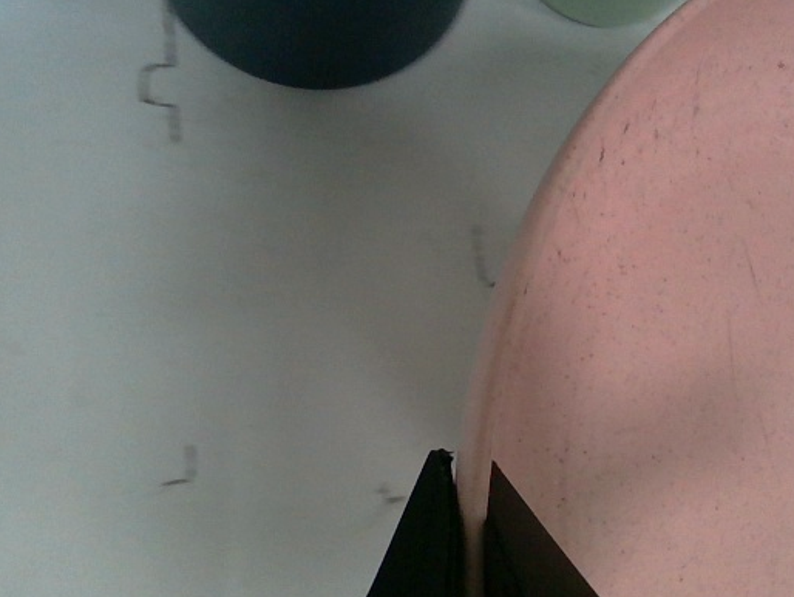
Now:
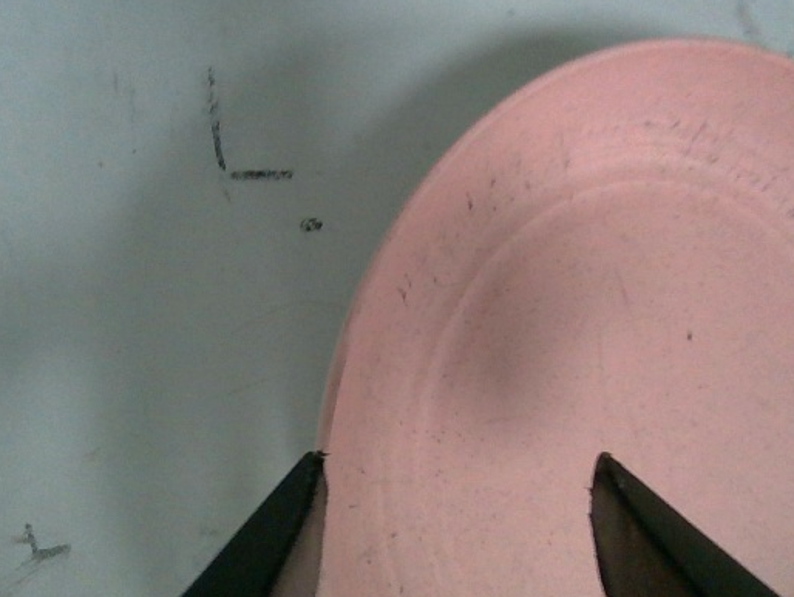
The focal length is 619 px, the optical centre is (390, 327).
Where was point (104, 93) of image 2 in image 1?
[419, 244]
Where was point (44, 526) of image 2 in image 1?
[389, 485]
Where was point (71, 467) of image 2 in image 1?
[404, 453]
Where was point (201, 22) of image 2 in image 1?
[469, 203]
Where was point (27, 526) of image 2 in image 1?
[381, 485]
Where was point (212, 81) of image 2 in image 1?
[475, 235]
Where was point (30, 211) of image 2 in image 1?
[383, 309]
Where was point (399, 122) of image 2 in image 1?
hidden
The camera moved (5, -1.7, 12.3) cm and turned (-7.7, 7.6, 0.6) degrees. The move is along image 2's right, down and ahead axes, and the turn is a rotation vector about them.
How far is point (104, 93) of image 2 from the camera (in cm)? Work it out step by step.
In image 1: (419, 244)
Lens distortion: small
Without the rotation = (419, 244) rotated by (7.7, -7.6, -0.6) degrees = (335, 157)
Shift in x = 335 - 104 = 231 px
Pixels from centre = 335 - 390 = -55 px
Depth = (focal length * move right - pixels from centre * move ahead) / shift = (619 * 5 - (-55) * 12.3) / 231 = (3095 - (-676.5)) / 231 = 3771.5 / 231 = 16.3 cm
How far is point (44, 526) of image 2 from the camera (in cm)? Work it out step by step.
In image 1: (389, 485)
Lens distortion: small
Without the rotation = (389, 485) rotated by (7.7, -7.6, -0.6) degrees = (309, 400)
Shift in x = 309 - 44 = 265 px
Pixels from centre = 309 - 390 = -81 px
Depth = (focal length * move right - pixels from centre * move ahead) / shift = (619 * 5 - (-81) * 12.3) / 265 = (3095 - (-996.3)) / 265 = 4091.3 / 265 = 15.4 cm
